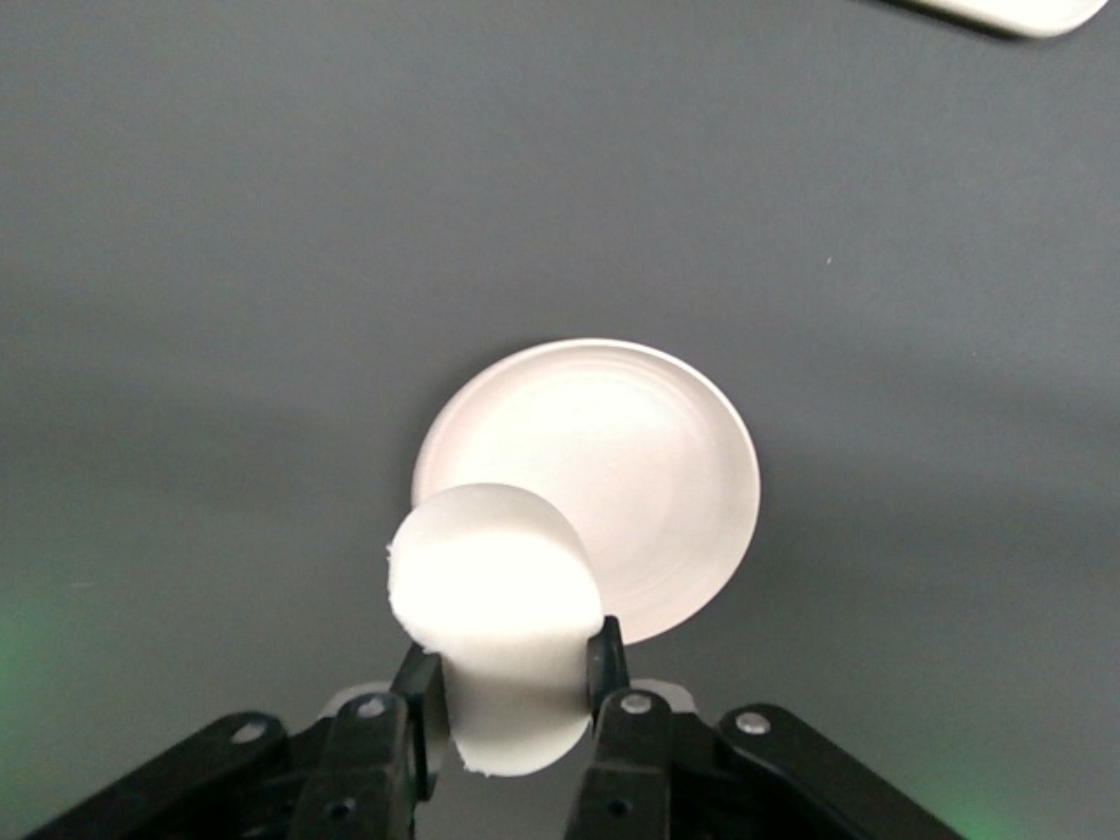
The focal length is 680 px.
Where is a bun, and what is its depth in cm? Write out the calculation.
Pixel: (497, 613)
Edge pixels: (446, 491), (568, 749)
Size in pixels = sqrt((568 - 446)^2 + (749 - 491)^2) = 285 px
Actual size ≈ 6.5 cm
Distance = focal length * actual size / size in pixels = 680 * 6.5 / 285 = 15.5 cm
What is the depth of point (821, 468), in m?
0.41
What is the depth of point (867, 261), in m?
0.37
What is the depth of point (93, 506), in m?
0.41
